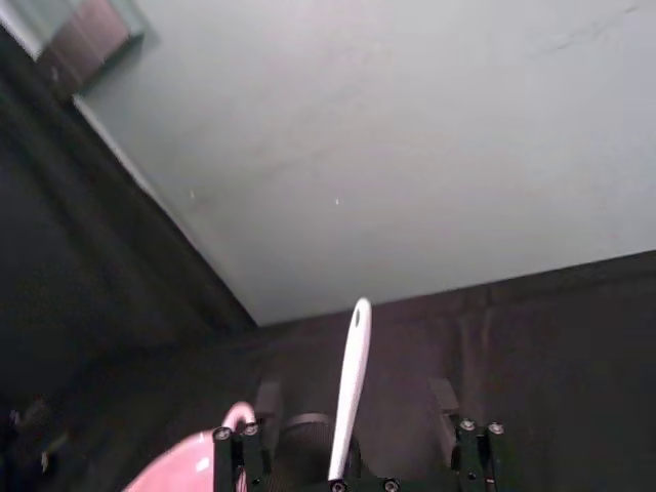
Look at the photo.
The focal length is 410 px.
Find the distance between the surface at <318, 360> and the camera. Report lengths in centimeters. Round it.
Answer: 48
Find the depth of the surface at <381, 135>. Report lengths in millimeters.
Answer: 701
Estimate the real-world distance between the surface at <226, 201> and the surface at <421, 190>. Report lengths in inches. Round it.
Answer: 17
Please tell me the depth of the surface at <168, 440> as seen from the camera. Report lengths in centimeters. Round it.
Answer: 51
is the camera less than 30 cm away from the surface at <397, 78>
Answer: No
